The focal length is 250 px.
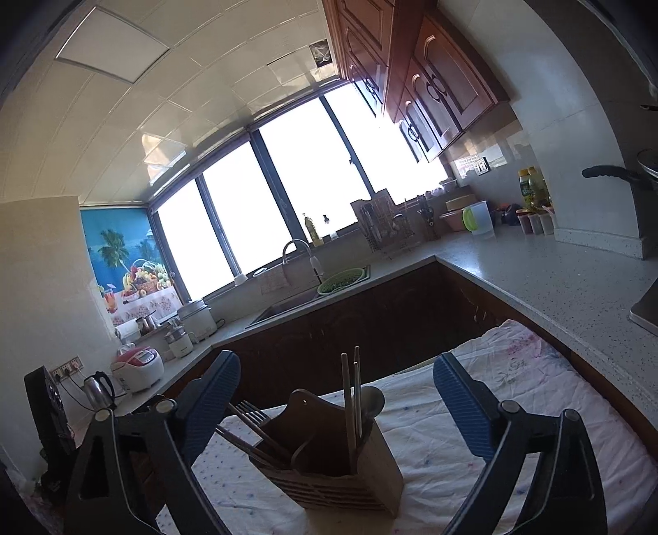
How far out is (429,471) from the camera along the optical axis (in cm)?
24.8

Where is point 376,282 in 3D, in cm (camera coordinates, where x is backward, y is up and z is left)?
(-123.5, 0.0, -20.8)

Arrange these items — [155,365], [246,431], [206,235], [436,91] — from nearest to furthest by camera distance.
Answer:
[246,431], [436,91], [155,365], [206,235]

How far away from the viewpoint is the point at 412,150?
153.0cm

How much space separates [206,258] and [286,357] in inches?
53.01

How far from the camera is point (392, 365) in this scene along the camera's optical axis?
132.7 cm

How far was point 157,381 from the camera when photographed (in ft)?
3.536

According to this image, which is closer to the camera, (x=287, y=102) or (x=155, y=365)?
(x=155, y=365)

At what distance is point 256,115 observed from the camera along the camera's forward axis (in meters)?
1.747

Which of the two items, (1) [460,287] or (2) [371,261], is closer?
(1) [460,287]

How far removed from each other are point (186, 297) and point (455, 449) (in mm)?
2535

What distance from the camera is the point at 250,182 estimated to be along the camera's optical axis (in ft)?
6.429

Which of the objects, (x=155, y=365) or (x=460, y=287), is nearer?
(x=460, y=287)

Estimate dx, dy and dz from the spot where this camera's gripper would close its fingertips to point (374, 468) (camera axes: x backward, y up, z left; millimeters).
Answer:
(-70, -147, -38)

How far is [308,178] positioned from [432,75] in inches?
52.13

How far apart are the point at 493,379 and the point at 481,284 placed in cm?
36.6

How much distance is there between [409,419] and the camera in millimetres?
365

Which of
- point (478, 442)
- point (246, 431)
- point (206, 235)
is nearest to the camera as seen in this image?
point (478, 442)

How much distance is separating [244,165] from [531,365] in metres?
2.274

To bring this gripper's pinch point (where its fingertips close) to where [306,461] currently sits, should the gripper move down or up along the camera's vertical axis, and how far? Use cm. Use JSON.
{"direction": "down", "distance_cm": 15.2}

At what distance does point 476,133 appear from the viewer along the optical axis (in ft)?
2.883

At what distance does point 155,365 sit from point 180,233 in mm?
1518

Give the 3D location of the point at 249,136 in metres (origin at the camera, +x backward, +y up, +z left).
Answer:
(-1.827, 1.256, 0.723)

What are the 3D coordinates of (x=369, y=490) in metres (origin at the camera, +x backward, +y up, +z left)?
(-0.186, -0.204, -0.035)

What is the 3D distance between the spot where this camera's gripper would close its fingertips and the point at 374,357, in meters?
1.275

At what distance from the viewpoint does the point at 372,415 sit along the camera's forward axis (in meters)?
0.234

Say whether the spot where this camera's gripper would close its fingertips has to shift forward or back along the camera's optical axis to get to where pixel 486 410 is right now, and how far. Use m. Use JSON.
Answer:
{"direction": "back", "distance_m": 0.062}
